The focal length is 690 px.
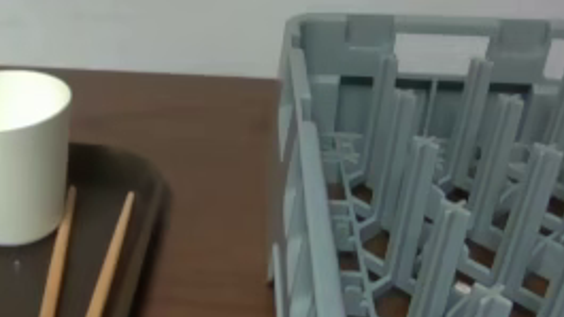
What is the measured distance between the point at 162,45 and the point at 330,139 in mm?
204

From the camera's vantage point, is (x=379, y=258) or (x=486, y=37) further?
(x=486, y=37)

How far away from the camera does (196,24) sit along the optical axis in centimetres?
60.4

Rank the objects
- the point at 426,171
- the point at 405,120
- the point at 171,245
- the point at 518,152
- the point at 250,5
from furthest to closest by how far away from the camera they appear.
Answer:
the point at 250,5 > the point at 518,152 > the point at 405,120 > the point at 171,245 > the point at 426,171

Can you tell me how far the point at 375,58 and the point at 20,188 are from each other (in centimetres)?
24.7

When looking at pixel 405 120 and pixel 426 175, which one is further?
pixel 405 120

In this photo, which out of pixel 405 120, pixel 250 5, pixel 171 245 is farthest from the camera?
pixel 250 5

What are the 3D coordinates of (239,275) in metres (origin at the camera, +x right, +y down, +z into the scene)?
(-0.024, 0.064, 0.382)

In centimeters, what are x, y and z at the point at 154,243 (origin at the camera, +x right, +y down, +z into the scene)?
(-7.5, 5.0, 39.8)

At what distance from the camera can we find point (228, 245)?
40.4cm

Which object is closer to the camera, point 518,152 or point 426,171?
point 426,171

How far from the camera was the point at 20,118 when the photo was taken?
38.8 cm

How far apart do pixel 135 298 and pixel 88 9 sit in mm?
330

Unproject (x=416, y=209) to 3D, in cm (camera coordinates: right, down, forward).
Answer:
(6.5, 2.6, 37.1)

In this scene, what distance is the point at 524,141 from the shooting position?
1.653 feet

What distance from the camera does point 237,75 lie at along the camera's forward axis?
0.628 meters

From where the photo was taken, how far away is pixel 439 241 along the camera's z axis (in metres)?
0.297

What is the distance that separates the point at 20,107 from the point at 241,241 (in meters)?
0.152

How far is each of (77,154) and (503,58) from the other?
286 millimetres

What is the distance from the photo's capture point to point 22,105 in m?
0.386

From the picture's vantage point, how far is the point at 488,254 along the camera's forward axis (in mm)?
422

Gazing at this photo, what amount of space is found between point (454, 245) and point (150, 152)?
0.851 ft

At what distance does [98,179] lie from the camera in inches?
17.43
